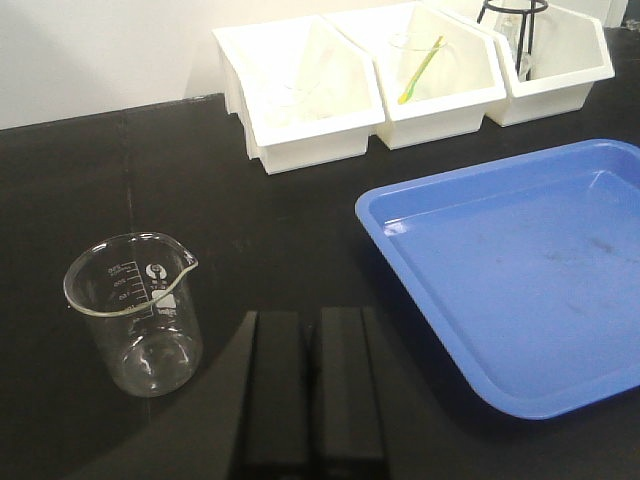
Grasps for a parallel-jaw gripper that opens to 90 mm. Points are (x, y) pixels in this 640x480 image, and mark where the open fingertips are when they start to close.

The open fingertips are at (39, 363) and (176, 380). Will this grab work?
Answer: No

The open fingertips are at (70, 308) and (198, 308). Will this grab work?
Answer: Yes

